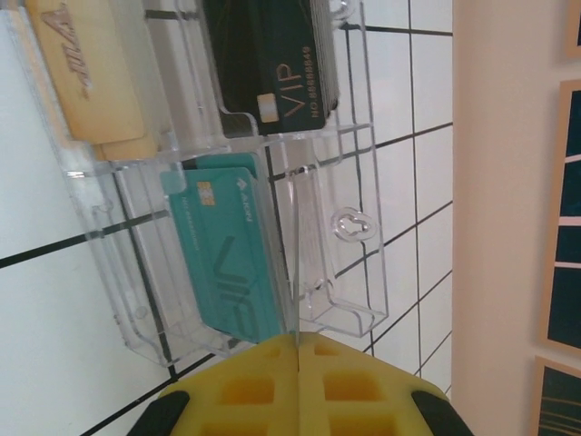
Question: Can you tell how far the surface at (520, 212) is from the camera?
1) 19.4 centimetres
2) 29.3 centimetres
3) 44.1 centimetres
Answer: 3

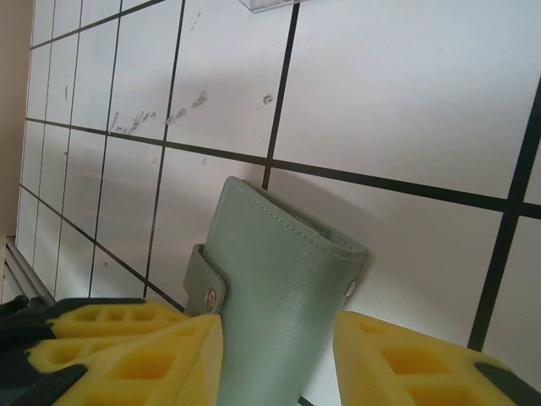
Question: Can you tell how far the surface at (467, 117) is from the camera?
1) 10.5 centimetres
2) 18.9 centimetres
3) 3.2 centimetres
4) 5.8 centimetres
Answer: 1

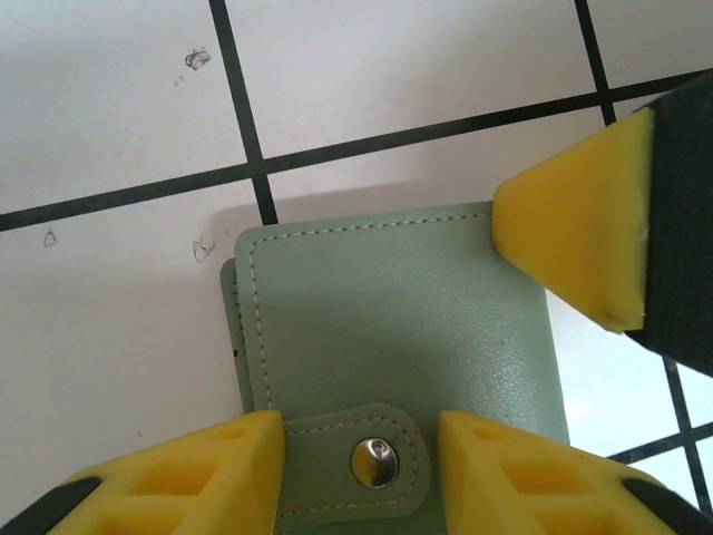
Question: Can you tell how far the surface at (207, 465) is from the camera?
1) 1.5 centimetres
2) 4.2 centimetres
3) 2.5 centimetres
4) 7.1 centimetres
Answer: 4

